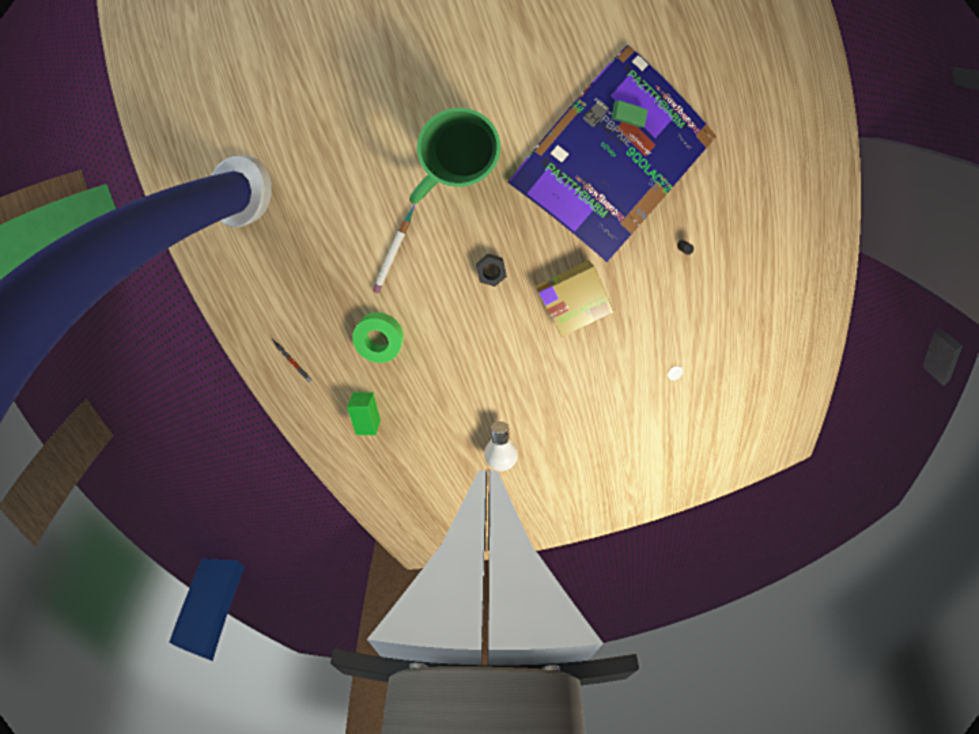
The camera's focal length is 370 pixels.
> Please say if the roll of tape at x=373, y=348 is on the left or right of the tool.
Left, as far as I can tell.
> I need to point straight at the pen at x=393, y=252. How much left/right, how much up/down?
Move the gripper 0.112 meters to the left and 0.038 meters up.
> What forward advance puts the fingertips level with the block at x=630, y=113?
Estimated 0.283 meters.
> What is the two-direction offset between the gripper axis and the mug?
Shift 0.038 meters to the left and 0.151 meters up.
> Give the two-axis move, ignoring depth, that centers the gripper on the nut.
About 0.005 meters to the left and 0.003 meters up.
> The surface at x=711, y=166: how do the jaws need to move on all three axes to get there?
0.269 meters to the right, 0.161 meters up and 0.315 meters forward from the fingertips.
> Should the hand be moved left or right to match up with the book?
For the book, it's right.
